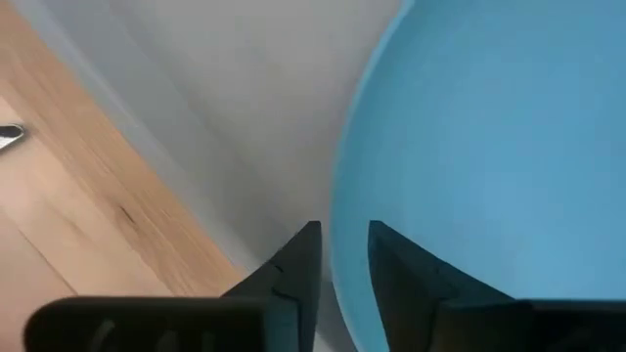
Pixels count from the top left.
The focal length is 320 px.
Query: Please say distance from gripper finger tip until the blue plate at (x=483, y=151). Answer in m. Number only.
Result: 0.065
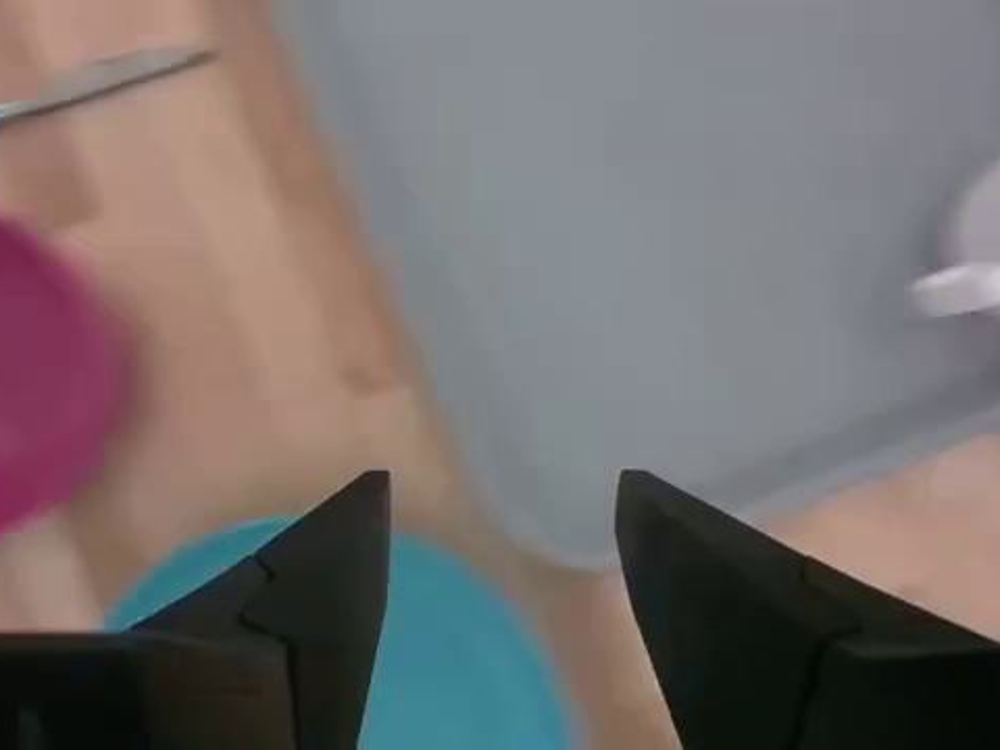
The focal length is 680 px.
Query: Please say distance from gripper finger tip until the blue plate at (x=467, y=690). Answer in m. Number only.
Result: 0.235
